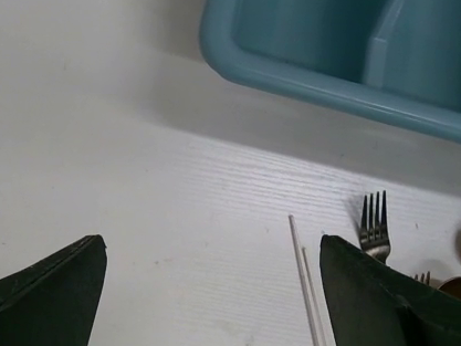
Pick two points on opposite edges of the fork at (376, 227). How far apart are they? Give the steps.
True size ≈ 2.4 cm
Endpoints: (360, 229), (387, 226)
Size in the image = √((387 - 360)² + (229 - 226)²) = 27 px
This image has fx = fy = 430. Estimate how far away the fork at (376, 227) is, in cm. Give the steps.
Depth = focal length × true size / size in the image = 430 × 2.4 / 27 = 38.2 cm
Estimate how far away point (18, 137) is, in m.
0.32
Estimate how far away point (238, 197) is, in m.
0.35
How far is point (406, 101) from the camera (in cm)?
28.7
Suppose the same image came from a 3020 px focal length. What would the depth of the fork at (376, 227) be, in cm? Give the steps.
Depth = focal length × true size / size in the image = 3020 × 2.4 / 27 = 268.4 cm
